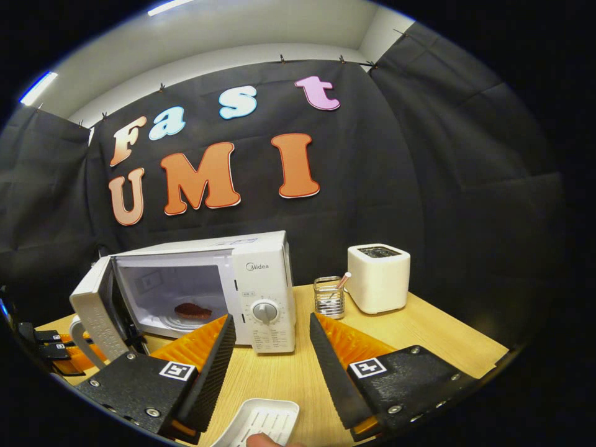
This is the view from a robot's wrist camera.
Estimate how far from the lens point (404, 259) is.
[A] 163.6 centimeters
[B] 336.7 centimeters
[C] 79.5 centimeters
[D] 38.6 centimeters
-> D
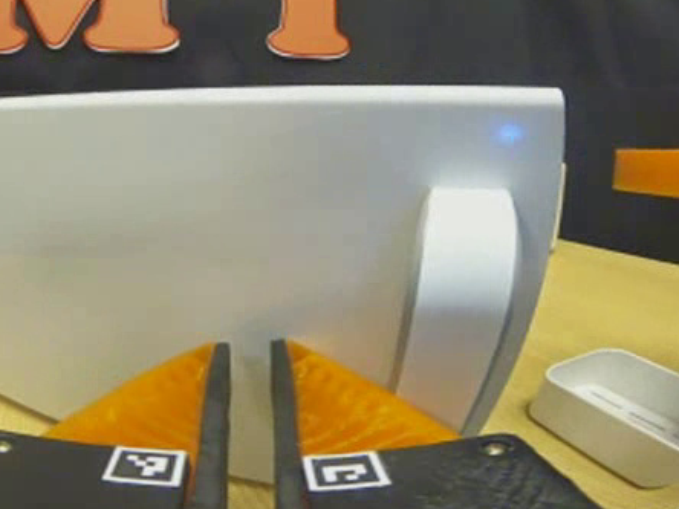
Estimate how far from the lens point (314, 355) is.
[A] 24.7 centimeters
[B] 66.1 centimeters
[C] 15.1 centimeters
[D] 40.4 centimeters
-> C
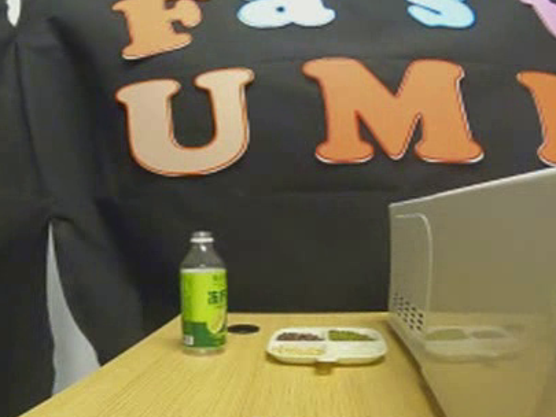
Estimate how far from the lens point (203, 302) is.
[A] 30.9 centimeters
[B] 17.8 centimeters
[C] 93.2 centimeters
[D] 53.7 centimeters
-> D
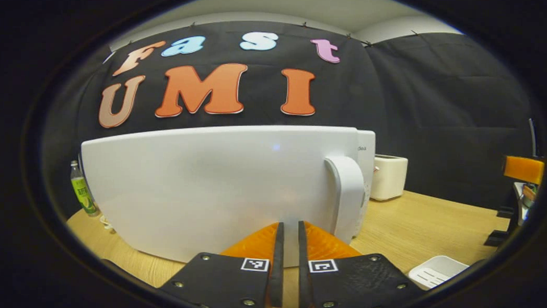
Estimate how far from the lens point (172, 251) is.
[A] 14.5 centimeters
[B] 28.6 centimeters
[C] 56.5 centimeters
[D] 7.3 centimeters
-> A
